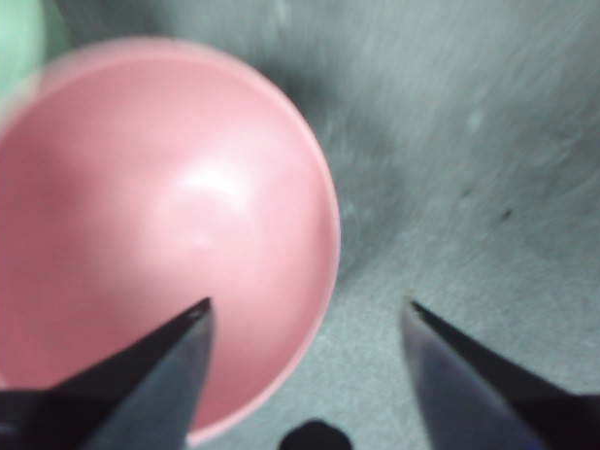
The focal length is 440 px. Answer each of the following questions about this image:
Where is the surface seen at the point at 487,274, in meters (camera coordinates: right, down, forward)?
(0.105, 0.028, 0.243)

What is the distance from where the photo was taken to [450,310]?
0.800 ft

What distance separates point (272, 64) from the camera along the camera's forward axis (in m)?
0.26

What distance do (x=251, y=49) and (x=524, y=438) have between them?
0.792 feet

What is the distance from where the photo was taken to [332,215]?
0.592ft

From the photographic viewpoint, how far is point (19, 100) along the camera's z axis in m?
0.17

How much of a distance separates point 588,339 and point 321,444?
0.519ft

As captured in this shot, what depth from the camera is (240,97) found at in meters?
0.20

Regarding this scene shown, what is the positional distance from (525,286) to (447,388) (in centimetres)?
16.7

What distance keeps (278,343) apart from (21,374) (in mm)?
96

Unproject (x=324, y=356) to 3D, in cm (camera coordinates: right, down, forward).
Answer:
(1.4, 7.5, 25.0)

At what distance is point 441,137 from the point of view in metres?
0.25

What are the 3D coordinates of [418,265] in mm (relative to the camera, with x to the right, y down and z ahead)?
(67, 23, 247)

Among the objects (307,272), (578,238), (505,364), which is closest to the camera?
(505,364)

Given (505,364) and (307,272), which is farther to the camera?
(307,272)

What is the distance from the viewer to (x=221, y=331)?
0.21m

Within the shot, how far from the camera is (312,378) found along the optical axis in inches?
9.83

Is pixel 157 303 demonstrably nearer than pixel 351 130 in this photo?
Yes

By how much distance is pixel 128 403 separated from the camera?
0.08 metres

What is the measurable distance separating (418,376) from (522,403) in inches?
1.71

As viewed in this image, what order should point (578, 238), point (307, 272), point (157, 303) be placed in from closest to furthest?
1. point (307, 272)
2. point (157, 303)
3. point (578, 238)

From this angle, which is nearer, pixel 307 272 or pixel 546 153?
pixel 307 272

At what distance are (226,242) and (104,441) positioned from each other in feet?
0.54
